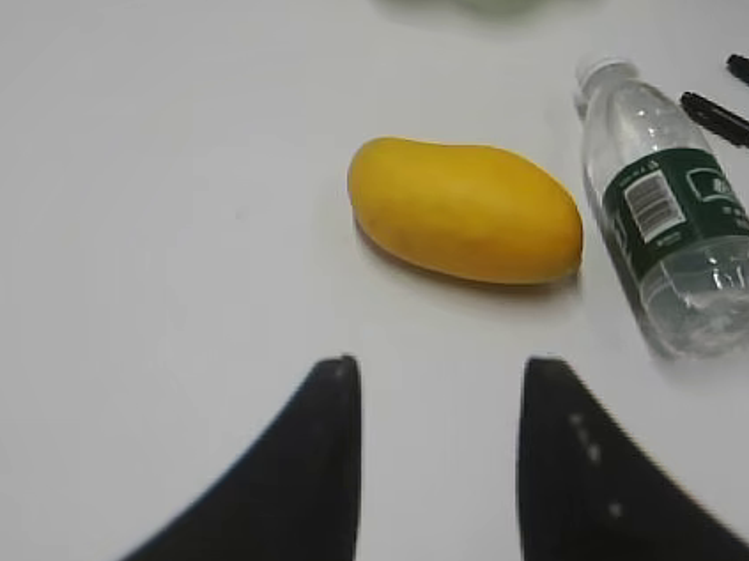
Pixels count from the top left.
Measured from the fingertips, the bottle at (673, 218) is 291 mm away.
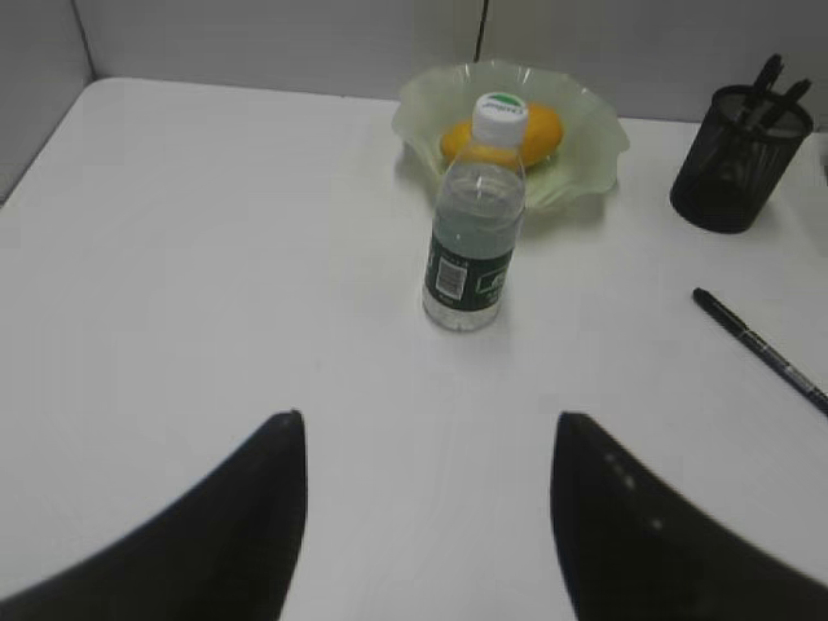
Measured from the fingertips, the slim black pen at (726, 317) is 431 mm away.
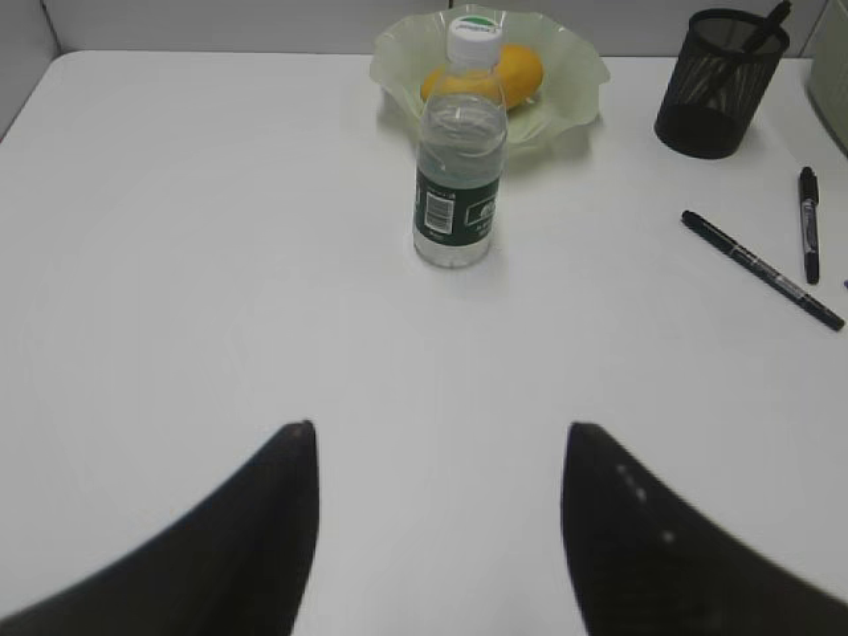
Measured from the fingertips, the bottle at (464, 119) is 315 mm away.
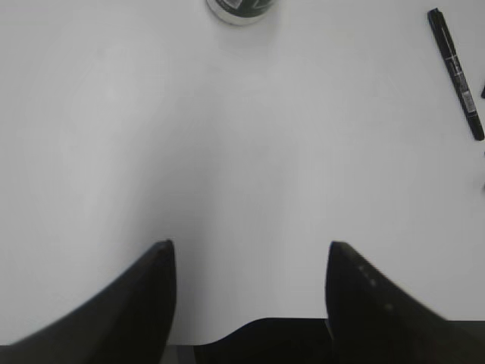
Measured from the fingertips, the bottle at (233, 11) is 226 mm away.
